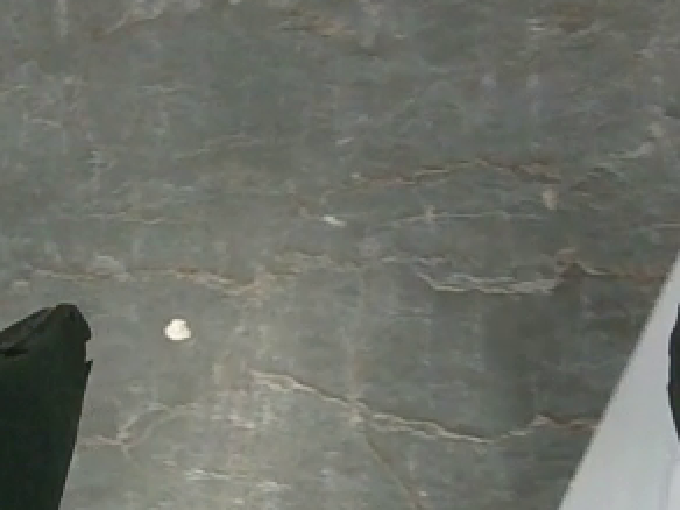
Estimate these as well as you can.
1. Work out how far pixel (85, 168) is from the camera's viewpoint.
Estimated at 30 cm.
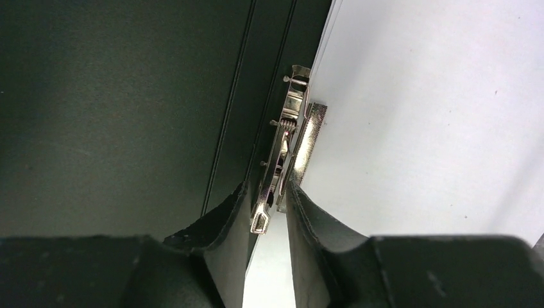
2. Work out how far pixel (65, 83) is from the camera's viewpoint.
Estimated at 14 cm.
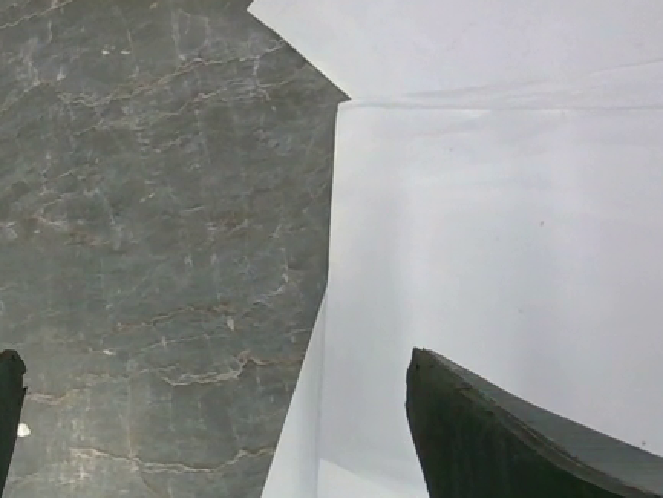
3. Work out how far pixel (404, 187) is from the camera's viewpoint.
Estimated at 31 cm.
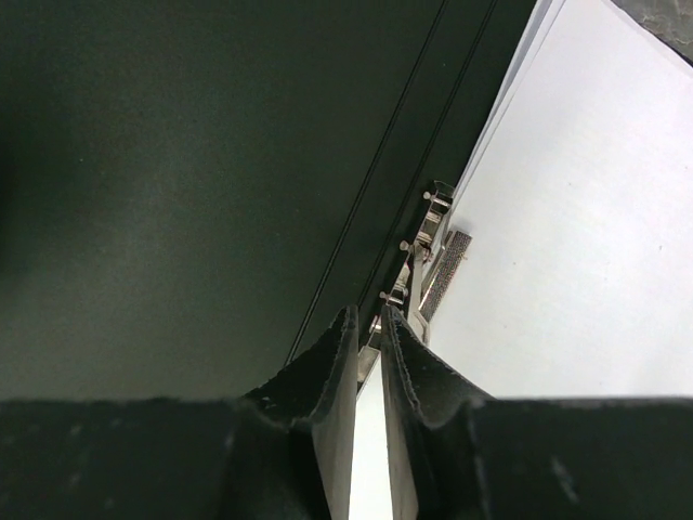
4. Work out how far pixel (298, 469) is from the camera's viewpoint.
Estimated at 5 cm.
